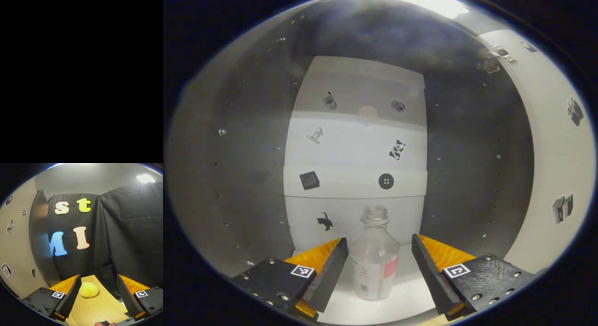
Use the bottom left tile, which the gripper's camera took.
Prompt: How far back from the lens is point x=91, y=275? Round it.
Response: Approx. 79 centimeters.

Prompt: What is the Euclidean distance between the round yellow coaster seen at x=88, y=289 and point x=117, y=268? Round it.
Response: Approx. 43 centimeters.

Prompt: Tell me the depth offset from the round yellow coaster seen at x=88, y=289 to point x=103, y=207. Round it.
Response: Approx. 40 centimeters.

Prompt: Point x=55, y=283 is less than 20 centimeters from camera, true? Return a boolean.
Response: False

Prompt: Estimate depth: point x=114, y=287. Round it.
Response: Approx. 75 centimeters.

